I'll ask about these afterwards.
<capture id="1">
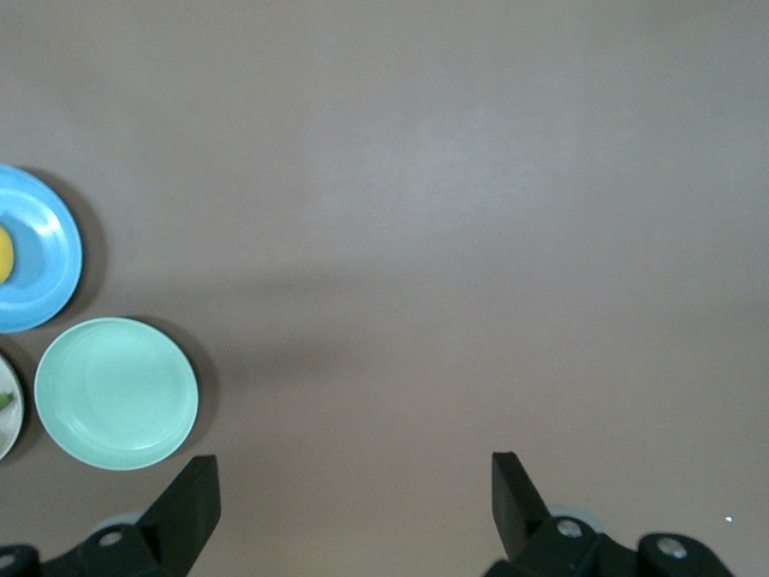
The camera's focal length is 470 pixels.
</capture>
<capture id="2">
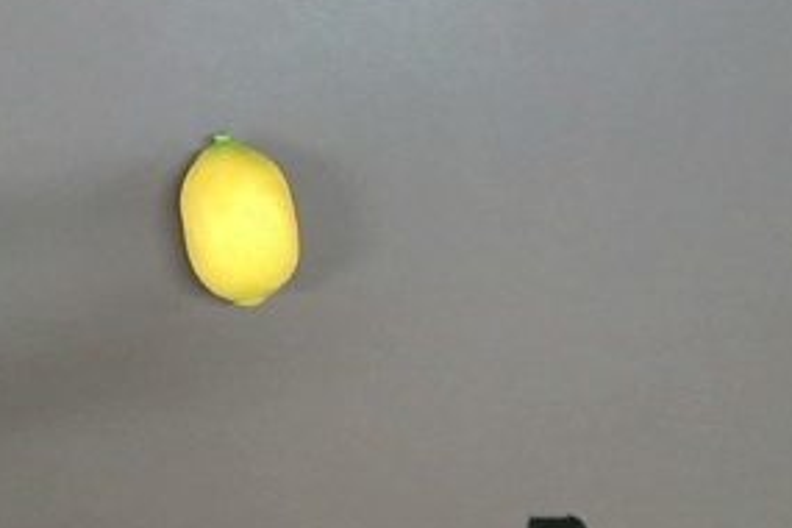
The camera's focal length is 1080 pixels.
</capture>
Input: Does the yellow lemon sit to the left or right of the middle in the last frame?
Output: left
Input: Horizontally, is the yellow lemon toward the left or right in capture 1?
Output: left
